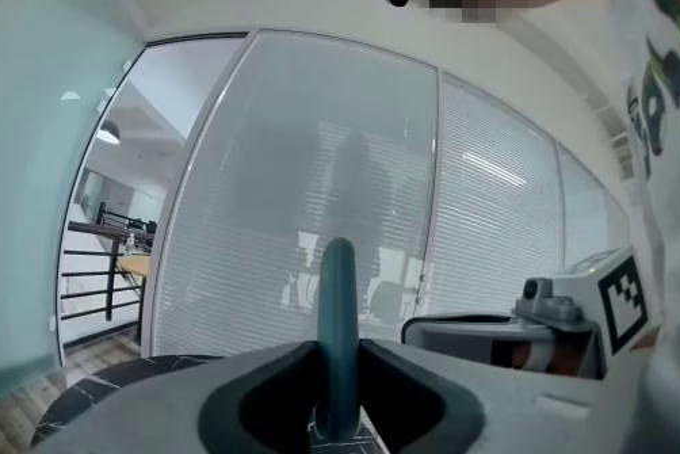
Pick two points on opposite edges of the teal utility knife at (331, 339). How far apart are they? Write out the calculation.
True size ~ 2.3 cm
Edge pixels: (317, 339), (358, 339)
Size in the image = 358 - 317 = 41 px
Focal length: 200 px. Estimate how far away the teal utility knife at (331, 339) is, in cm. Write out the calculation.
Depth = focal length * true size / size in the image = 200 * 2.3 / 41 = 11.2 cm
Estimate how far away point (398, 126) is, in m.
0.89
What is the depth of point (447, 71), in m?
0.95
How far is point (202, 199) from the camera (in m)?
0.76
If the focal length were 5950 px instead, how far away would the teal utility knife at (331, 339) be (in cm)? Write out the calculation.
Depth = focal length * true size / size in the image = 5950 * 2.3 / 41 = 333.8 cm
